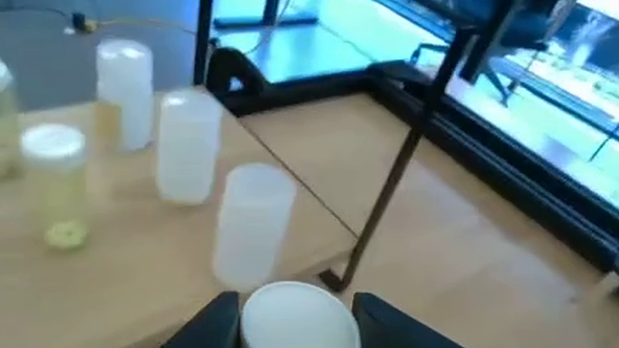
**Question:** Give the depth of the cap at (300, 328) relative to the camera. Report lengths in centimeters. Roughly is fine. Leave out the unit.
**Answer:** 10

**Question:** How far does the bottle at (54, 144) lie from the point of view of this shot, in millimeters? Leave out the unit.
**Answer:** 198

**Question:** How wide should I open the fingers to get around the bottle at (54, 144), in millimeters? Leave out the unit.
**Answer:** 25

